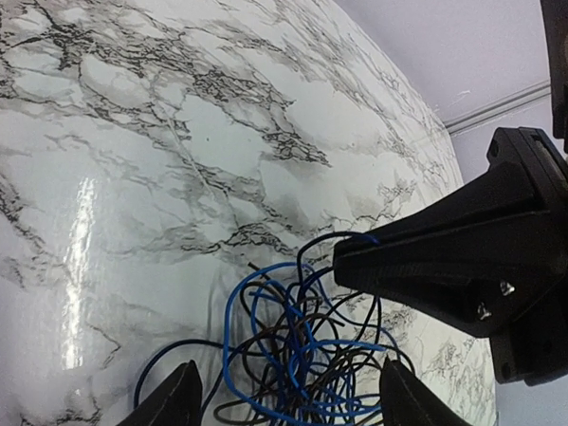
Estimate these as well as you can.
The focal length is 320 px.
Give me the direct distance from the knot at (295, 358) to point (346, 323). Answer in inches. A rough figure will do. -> Approximately 3 inches.
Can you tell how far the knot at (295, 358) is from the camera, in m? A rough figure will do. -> Roughly 0.14 metres.
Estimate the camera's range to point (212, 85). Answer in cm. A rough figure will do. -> 18 centimetres or so.
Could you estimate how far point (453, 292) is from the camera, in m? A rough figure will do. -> Its depth is about 0.12 metres.
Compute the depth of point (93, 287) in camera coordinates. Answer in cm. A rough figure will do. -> Point (93, 287) sits about 10 centimetres away.
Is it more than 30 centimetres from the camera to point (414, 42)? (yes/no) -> Yes
